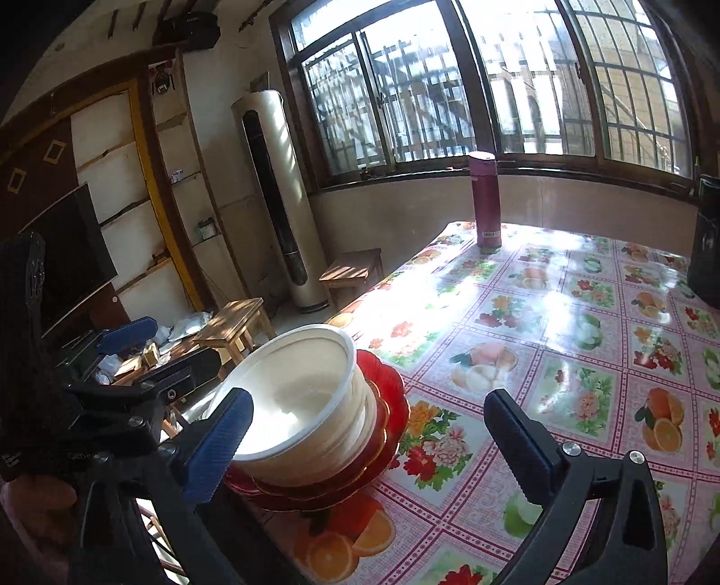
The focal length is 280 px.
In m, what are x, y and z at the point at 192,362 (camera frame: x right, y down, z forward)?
(-0.089, 0.027, 0.119)

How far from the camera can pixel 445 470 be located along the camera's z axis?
212 mm

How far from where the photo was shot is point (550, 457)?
61 mm

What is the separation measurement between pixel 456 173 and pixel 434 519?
1.500 metres

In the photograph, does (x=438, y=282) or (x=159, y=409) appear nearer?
(x=159, y=409)

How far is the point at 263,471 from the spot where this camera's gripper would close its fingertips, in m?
0.110

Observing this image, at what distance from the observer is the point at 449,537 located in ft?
0.507

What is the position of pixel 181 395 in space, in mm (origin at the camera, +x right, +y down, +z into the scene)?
(-89, 41, 106)

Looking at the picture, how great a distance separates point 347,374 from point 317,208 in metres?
2.118

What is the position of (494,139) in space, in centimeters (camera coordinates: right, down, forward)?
(68.4, -91.5, 116.6)

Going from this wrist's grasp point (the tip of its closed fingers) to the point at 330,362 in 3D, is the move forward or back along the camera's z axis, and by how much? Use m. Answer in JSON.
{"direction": "forward", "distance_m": 0.125}

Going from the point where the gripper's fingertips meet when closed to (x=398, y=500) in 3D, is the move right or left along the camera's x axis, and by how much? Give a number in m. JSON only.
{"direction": "right", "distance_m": 0.026}

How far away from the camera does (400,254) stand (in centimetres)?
183.6

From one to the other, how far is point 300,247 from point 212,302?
787 mm

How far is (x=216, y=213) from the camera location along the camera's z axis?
167.0 centimetres

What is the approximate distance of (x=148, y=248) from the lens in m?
1.453

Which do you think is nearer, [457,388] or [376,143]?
[457,388]

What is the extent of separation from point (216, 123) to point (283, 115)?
0.509 m

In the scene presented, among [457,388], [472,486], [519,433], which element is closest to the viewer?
[519,433]

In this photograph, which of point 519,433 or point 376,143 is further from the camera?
point 376,143

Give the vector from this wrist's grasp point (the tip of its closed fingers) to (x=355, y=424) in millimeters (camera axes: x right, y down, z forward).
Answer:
(-10, 50, 68)

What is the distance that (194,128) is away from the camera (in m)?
1.340

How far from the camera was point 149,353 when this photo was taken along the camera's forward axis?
129.9cm

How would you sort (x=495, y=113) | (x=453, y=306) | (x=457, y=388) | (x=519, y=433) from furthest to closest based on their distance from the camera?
1. (x=495, y=113)
2. (x=453, y=306)
3. (x=457, y=388)
4. (x=519, y=433)

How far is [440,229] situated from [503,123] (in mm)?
744

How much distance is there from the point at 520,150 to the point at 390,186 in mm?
820

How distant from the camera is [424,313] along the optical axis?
1.435ft
